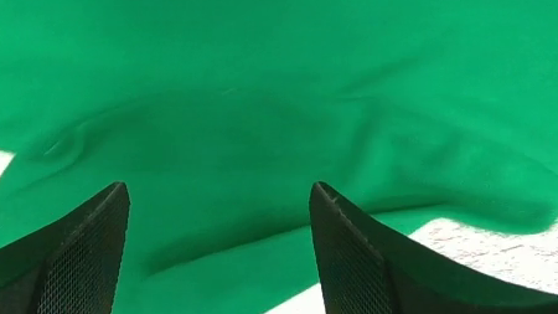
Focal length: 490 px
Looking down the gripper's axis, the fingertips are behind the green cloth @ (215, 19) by 2.4 inches.
